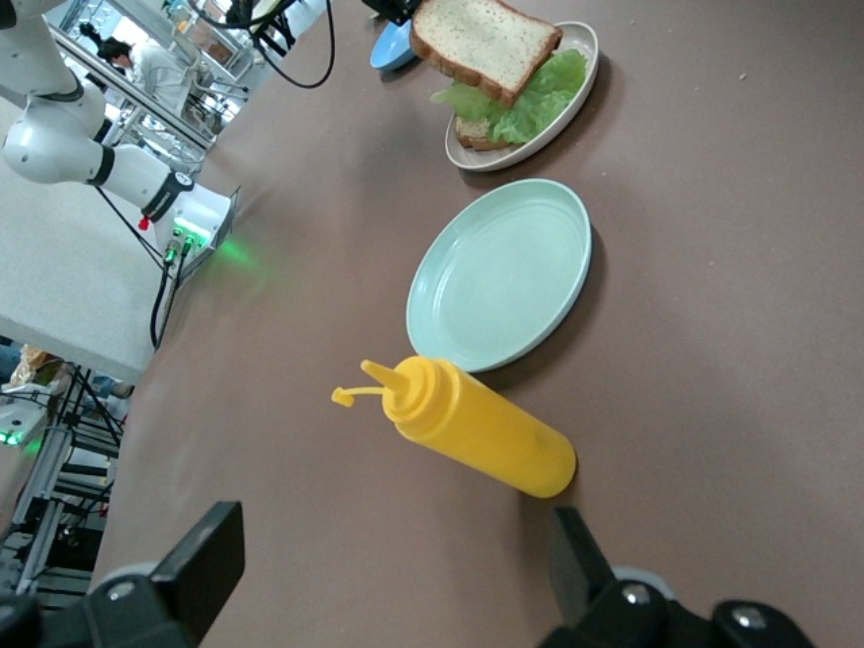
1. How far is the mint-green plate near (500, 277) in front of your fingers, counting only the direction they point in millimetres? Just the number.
330
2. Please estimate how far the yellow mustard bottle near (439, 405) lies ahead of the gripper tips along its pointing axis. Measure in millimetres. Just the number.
110
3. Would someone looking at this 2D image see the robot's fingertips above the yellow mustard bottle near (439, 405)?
no
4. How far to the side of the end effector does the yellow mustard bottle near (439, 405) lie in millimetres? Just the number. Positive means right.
+14
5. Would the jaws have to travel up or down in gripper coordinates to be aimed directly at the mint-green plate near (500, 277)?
up
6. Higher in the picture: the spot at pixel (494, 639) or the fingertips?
the fingertips
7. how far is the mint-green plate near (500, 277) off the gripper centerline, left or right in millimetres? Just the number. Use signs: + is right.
+74
